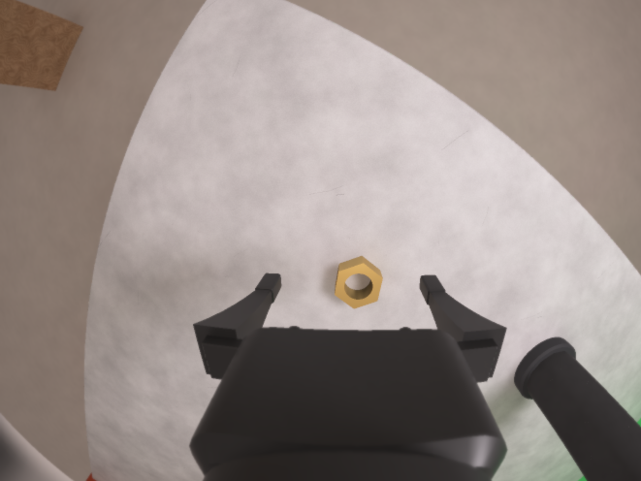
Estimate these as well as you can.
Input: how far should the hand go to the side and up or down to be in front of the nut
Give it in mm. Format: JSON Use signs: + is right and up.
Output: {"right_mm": 9, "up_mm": -56}
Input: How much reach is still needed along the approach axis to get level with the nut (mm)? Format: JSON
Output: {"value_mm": 97}
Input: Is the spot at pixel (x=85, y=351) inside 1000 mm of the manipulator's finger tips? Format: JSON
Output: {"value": true}
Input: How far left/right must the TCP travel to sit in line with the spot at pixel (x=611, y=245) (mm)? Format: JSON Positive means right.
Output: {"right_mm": 324}
